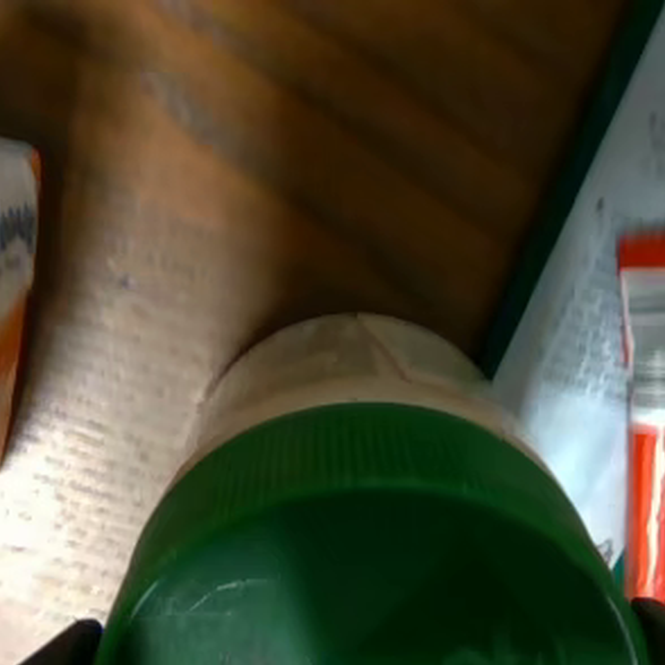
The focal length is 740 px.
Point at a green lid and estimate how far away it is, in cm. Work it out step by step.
Pixel: (369, 657)
Edges: (116, 608), (625, 608)
Span in the image = 625 − 116 = 509 px
Actual span ≈ 5.4 cm
Depth = focal length × actual span / span in the image = 740 × 5.4 / 509 = 7.9 cm
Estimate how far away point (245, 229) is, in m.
0.146
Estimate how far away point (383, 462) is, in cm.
7.8
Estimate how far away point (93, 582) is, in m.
0.169
